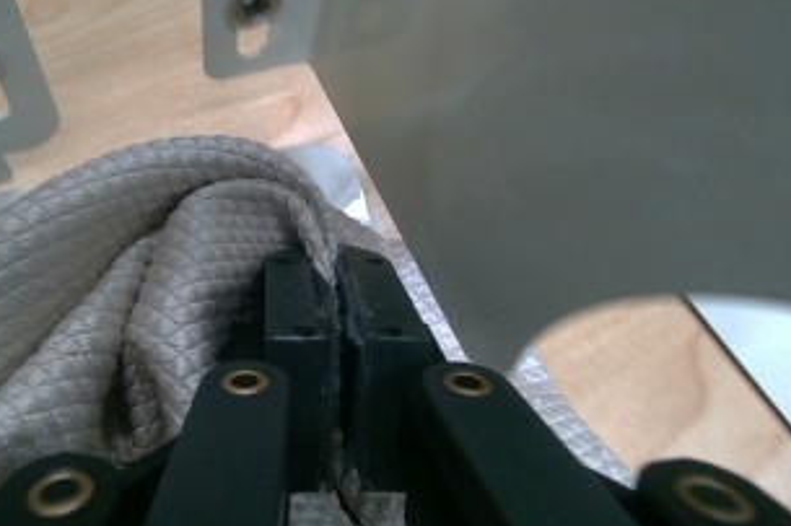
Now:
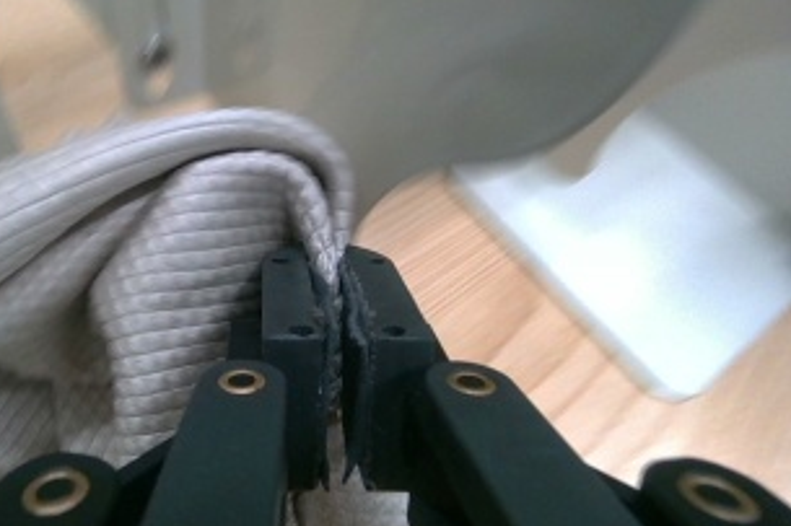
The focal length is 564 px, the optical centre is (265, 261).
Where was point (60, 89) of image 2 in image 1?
[108, 25]
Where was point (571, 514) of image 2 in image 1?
on the gripper
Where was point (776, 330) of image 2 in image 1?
out of view
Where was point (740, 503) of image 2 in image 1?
on the gripper
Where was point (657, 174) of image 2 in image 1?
out of view
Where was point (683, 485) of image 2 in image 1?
on the gripper
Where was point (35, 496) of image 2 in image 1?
on the gripper
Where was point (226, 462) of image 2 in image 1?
on the gripper
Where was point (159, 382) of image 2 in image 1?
hidden
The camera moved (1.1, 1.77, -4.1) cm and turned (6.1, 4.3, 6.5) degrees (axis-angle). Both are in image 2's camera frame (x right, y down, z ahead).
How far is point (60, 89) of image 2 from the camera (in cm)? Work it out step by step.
In image 1: (108, 25)
Lens distortion: small
Without the rotation = (108, 25) rotated by (-6.1, -4.3, -6.5) degrees = (46, 109)
Shift in y = 109 − 89 = 20 px
Pixels from centre = 109 − 261 = -152 px
Depth = (focal length × move down − pixels from centre × move ahead) / shift = (564 × 1.77 − (-152) × (-4.1)) / 20 = (998.28 − 623.2) / 20 = 375.08 / 20 = 18.8 cm
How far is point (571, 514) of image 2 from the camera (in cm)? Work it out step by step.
In image 1: it moves with the camera, so can't triangulate
Depth by eye ≈ 5.0 cm
